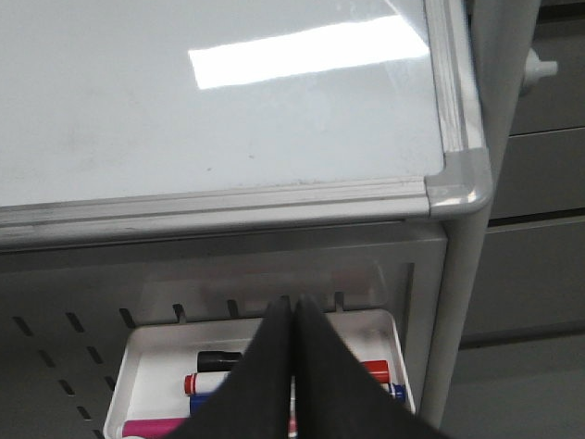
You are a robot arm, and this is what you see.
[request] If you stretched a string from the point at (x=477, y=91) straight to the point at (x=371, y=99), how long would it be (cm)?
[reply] around 5.2 cm
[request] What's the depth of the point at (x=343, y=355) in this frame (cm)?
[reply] around 8.5 cm
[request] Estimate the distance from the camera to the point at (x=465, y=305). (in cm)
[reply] around 32.0 cm
